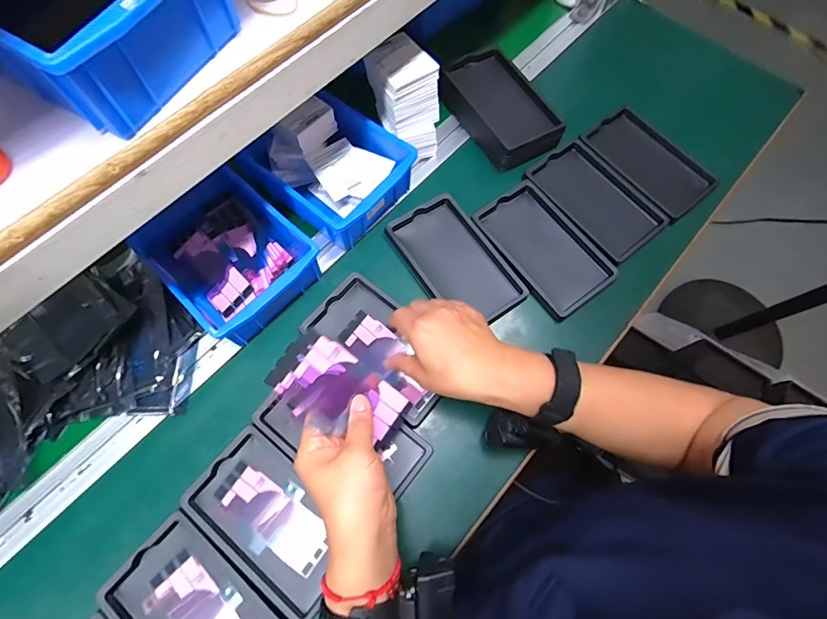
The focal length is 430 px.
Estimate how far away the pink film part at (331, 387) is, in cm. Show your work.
Edges: (290, 345), (388, 434)
True size ≈ 11.3 cm
Size in pixels = sqrt((388 - 290)^2 + (434 - 345)^2) = 132 px
Depth = focal length * true size / size in pixels = 430 * 11.3 / 132 = 36.8 cm
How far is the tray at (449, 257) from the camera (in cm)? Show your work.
Edges: (412, 210), (498, 318)
True size ≈ 15.8 cm
Size in pixels = sqrt((498 - 412)^2 + (318 - 210)^2) = 138 px
Depth = focal length * true size / size in pixels = 430 * 15.8 / 138 = 49.2 cm
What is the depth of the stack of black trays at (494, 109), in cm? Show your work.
Edges: (458, 59), (538, 155)
True size ≈ 16.3 cm
Size in pixels = sqrt((538 - 458)^2 + (155 - 59)^2) = 125 px
Depth = focal length * true size / size in pixels = 430 * 16.3 / 125 = 56.1 cm
